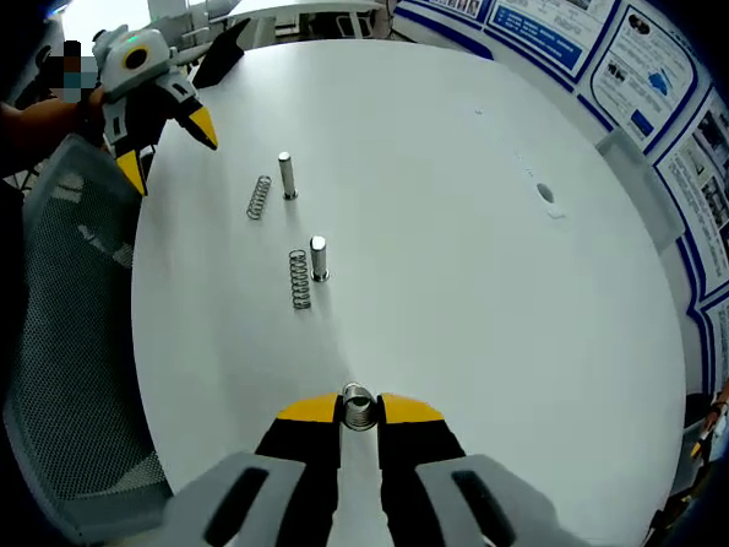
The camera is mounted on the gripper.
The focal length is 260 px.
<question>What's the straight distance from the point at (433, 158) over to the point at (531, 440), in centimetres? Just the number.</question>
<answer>36.6</answer>
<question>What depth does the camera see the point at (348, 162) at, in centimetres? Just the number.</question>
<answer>29.5</answer>
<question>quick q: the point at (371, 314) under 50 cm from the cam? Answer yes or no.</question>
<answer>Yes</answer>
